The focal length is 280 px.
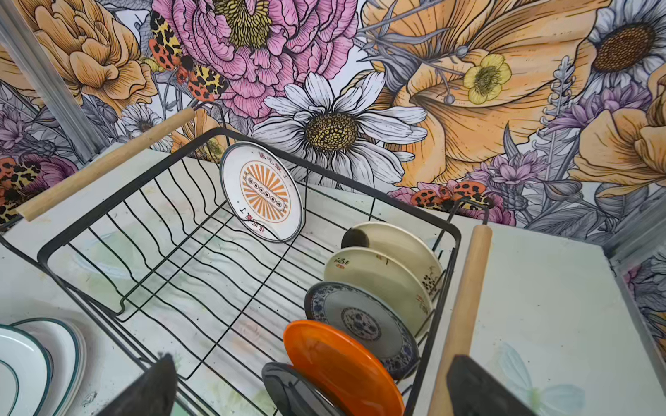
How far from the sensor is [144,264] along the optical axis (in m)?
0.472

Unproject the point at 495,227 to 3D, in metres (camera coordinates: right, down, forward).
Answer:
(0.315, 0.036, 0.571)

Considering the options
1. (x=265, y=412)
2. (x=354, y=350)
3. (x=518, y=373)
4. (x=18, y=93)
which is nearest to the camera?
(x=354, y=350)

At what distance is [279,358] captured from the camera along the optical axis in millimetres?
391

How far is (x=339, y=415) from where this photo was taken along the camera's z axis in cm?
23.1

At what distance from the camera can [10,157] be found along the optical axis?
1.771ft

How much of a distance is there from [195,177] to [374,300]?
500 mm

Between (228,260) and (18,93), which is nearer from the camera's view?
(228,260)

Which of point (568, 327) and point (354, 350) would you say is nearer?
point (354, 350)

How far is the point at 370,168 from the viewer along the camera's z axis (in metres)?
0.577

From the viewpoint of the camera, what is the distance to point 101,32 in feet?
1.620

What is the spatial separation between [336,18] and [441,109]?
20.8cm

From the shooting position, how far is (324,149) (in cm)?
56.9

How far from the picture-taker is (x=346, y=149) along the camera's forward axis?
0.555m

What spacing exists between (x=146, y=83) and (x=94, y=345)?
1.514ft

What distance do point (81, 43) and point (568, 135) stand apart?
0.878m

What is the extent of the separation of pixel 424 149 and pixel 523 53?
0.594 feet

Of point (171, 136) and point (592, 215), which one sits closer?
point (592, 215)

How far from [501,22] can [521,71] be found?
72 millimetres

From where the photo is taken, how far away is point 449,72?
1.401 feet

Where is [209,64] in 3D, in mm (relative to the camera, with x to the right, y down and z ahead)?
(-226, -243, 493)

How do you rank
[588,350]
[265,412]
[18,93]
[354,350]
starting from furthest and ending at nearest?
[18,93], [588,350], [265,412], [354,350]

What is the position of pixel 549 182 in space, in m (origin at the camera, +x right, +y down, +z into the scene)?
(0.375, -0.042, 0.517)
